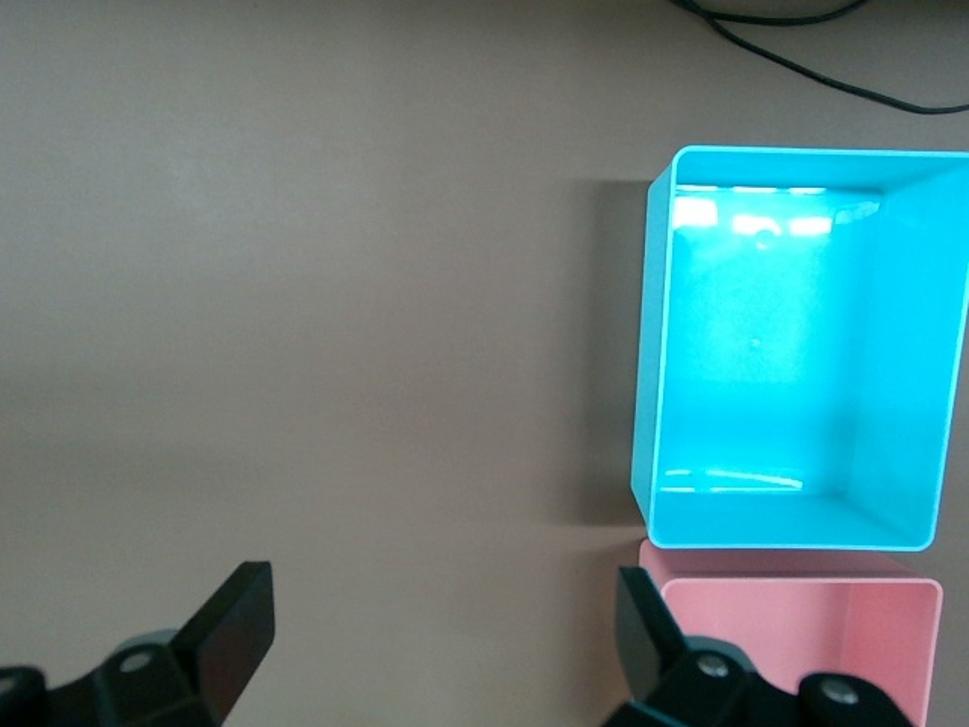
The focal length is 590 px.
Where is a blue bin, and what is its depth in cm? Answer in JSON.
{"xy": [806, 279], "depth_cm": 54.6}
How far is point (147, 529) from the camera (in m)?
0.578
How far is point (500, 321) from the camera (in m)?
0.551
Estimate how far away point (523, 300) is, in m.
0.548
